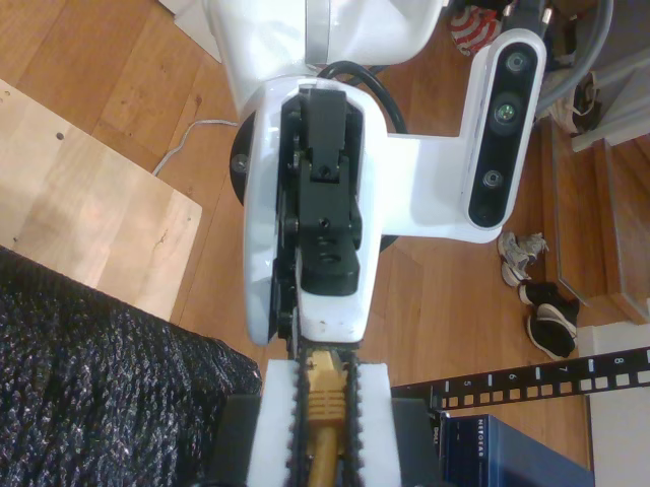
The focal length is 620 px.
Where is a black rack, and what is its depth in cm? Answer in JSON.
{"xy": [528, 376], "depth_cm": 52.6}
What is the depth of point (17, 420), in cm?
45.7
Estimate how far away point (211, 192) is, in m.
1.802
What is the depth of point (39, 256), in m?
0.600
